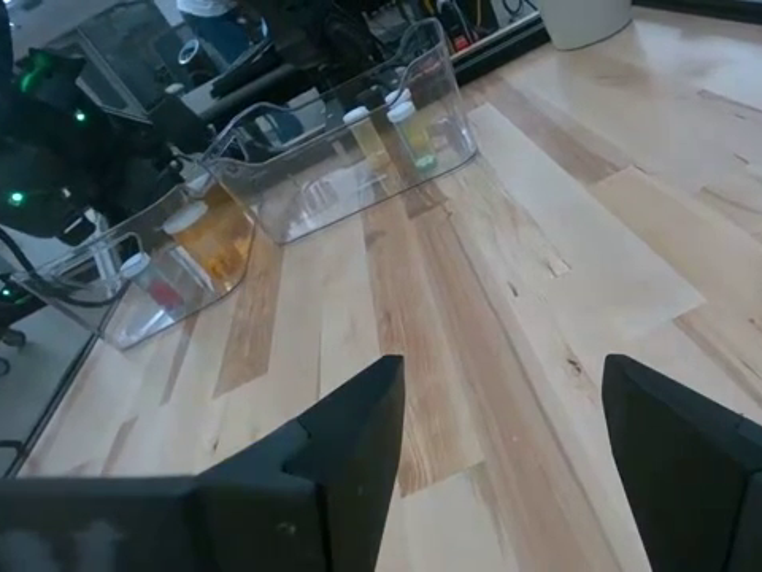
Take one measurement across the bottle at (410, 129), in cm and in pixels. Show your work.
Real span: about 6.9 cm
Opposite edges: (396, 103), (432, 167)
Apparent span = sqrt((432 - 396)^2 + (167 - 103)^2) = 73 px
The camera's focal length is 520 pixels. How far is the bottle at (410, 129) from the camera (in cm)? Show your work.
Distance = focal length * real span / apparent span = 520 * 6.9 / 73 = 49.2 cm
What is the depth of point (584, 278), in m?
0.319
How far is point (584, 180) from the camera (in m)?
0.403
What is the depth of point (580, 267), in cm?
32.8
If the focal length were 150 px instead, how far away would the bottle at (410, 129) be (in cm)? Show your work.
Distance = focal length * real span / apparent span = 150 * 6.9 / 73 = 14.2 cm
